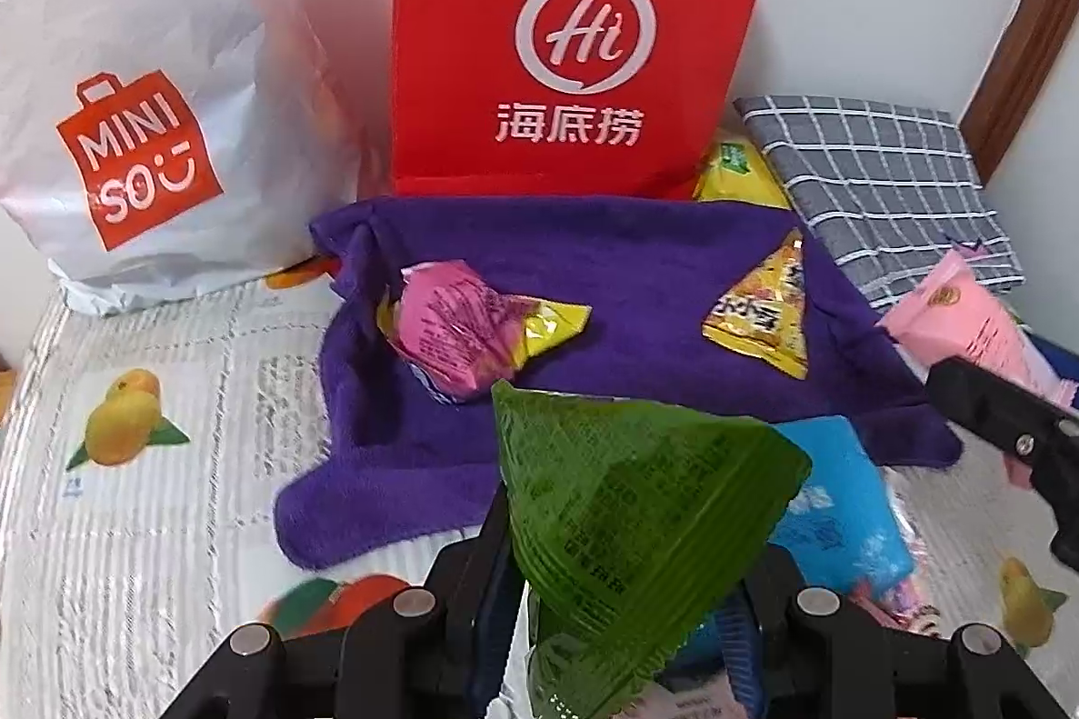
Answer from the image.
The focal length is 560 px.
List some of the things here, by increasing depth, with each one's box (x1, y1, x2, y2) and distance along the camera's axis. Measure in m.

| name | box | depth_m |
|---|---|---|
| blue snack bag | [770, 416, 914, 594] | 0.207 |
| purple towel | [275, 197, 961, 569] | 0.216 |
| yellow snack bag | [514, 299, 591, 368] | 0.283 |
| yellow snack bag | [702, 229, 807, 379] | 0.344 |
| yellow snack bag | [694, 137, 790, 209] | 0.436 |
| gray checkered cloth | [734, 95, 1024, 307] | 0.485 |

